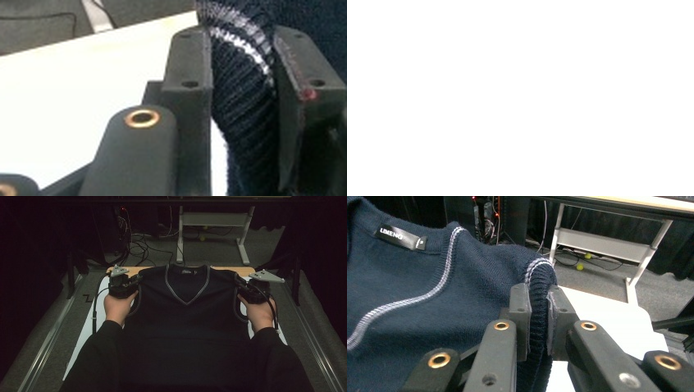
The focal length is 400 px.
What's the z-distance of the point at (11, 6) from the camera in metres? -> 1.588 metres.
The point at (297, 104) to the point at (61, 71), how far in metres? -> 0.324 metres.
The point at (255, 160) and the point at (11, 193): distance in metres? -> 0.058 metres.
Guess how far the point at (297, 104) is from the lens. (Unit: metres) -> 0.083 metres.
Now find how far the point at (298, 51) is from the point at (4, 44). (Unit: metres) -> 1.498 metres.
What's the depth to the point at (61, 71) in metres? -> 0.379 metres.
